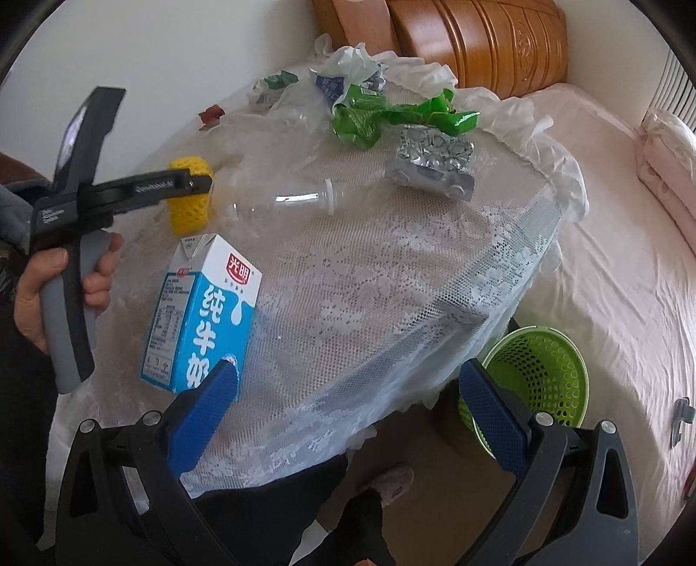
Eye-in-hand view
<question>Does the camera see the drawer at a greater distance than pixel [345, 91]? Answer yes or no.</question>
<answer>Not in frame</answer>
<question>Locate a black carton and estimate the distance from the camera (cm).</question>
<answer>No black carton in view</answer>
<question>From the camera's point of view, is pixel [209, 486] more than 30 cm away? Answer yes or no.</question>
<answer>No</answer>
<question>distance camera pixel [540, 105]</question>
<answer>Approx. 68.5 cm</answer>
<question>From the camera's point of view, is the blue-and-white milk carton more than 8.9 cm away? Answer yes or no.</question>
<answer>Yes</answer>
